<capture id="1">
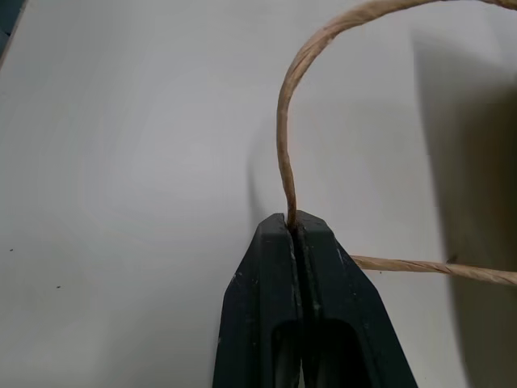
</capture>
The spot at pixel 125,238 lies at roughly 100 millimeters from the camera.
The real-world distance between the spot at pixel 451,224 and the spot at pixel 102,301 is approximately 129 millimeters.
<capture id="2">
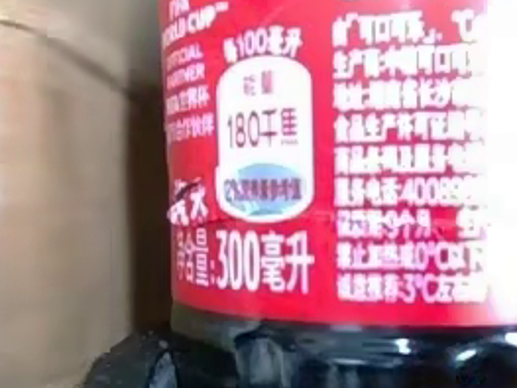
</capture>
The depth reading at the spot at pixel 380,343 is 65 millimeters.
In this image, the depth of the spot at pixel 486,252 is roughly 64 millimeters.
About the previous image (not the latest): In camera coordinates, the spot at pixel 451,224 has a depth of 126 millimeters.
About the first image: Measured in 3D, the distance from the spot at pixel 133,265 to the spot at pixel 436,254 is 106 millimeters.
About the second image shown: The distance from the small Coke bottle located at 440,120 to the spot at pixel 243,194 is 19 millimeters.
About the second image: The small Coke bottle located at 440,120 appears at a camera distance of 66 millimeters.
